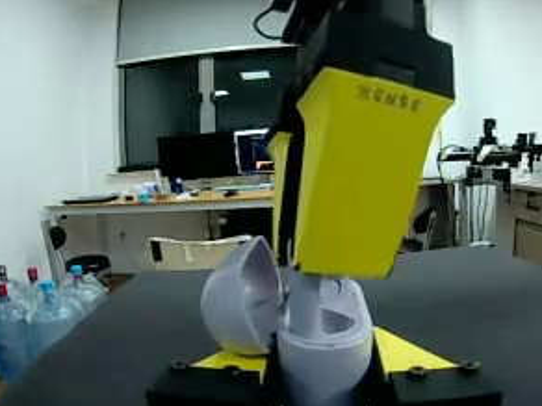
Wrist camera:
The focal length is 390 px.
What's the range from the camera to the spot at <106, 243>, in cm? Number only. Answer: 302.2
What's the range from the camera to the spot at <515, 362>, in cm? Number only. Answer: 28.0
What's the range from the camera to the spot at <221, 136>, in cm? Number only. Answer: 274.1
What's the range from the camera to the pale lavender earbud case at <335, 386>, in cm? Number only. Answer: 9.2
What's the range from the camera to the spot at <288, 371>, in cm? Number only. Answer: 9.5
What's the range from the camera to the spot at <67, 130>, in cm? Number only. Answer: 274.0
